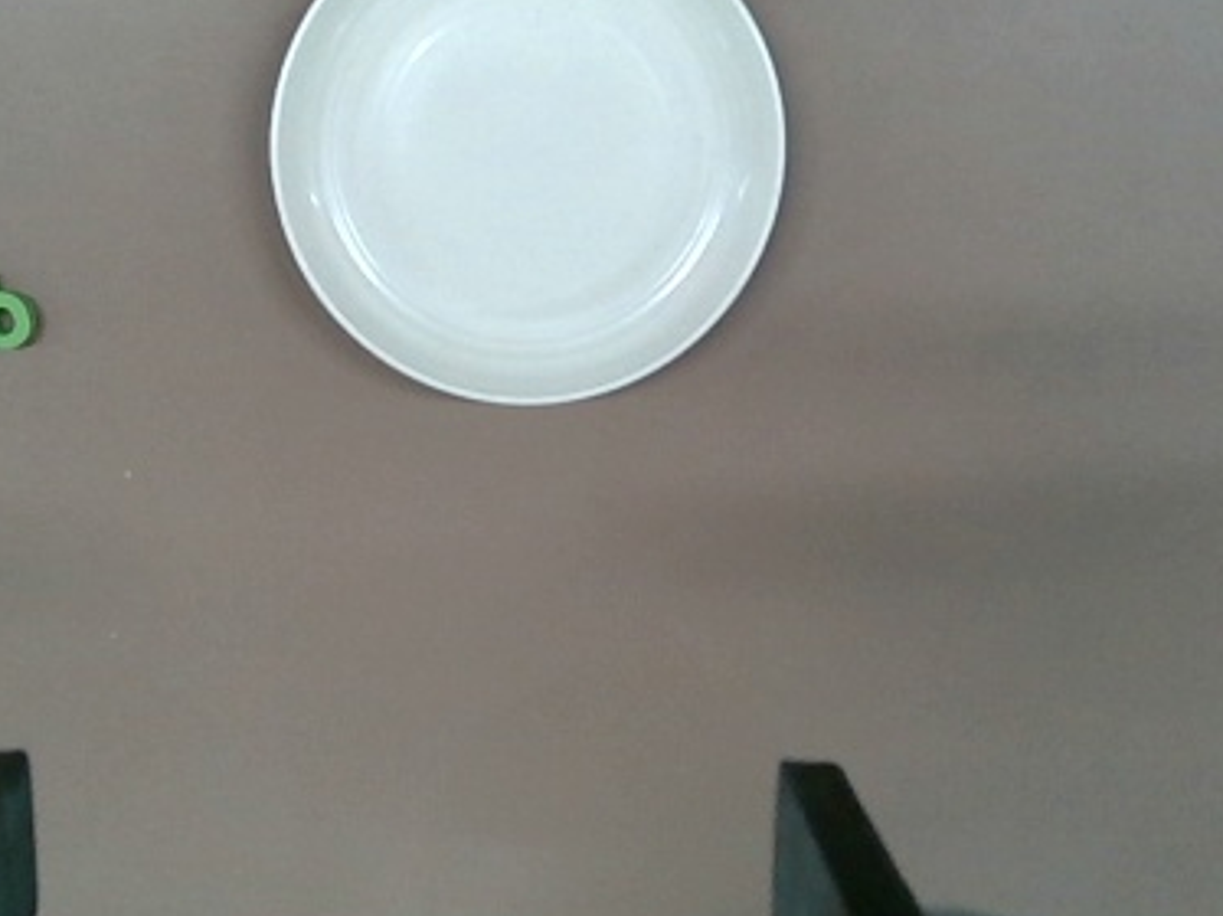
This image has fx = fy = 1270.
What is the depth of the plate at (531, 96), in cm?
49.1
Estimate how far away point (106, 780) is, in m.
0.568
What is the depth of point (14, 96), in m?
0.506
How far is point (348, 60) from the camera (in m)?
0.492
